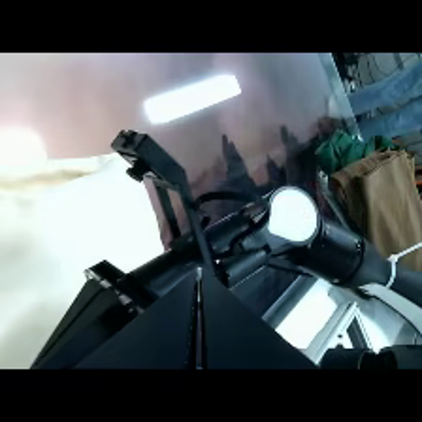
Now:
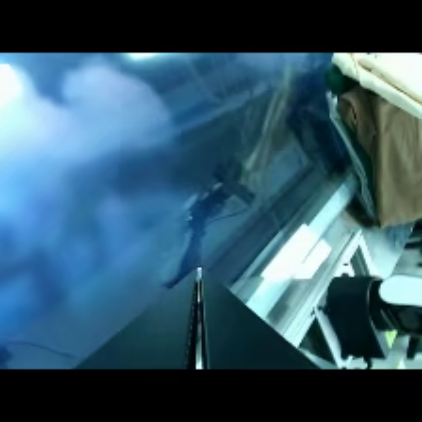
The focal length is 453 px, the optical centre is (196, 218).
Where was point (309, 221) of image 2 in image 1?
[303, 293]
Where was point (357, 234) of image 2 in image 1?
[353, 305]
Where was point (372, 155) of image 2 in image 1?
[363, 230]
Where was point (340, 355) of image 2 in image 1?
out of view
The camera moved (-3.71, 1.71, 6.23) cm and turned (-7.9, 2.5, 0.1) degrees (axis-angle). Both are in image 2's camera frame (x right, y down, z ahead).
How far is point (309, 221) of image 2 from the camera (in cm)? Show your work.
Same point in image 1: (303, 293)
Lens distortion: small
Without the rotation = (303, 293) rotated by (7.9, -2.5, -0.1) degrees = (281, 229)
Parallax in x = 281 - 309 = -28 px
Pixels from centre = 281 - 196 = 85 px
Depth = (focal length · move right - pixels from centre · move ahead) / parallax = (453 · (-3.71) - 85 · 6.23) / (-28) = (-1680.63 - 529.55) / (-28) = -2210.18 / (-28) = 78.9 cm
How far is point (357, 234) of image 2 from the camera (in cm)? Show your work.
Same point in image 1: (353, 305)
Lens distortion: small
Without the rotation = (353, 305) rotated by (7.9, -2.5, -0.1) degrees = (329, 241)
Parallax in x = 329 - 357 = -28 px
Pixels from centre = 329 - 196 = 133 px
Depth = (focal length · move right - pixels from centre · move ahead) / parallax = (453 · (-3.71) - 133 · 6.23) / (-28) = (-1680.63 - 828.59) / (-28) = -2509.22 / (-28) = 89.6 cm
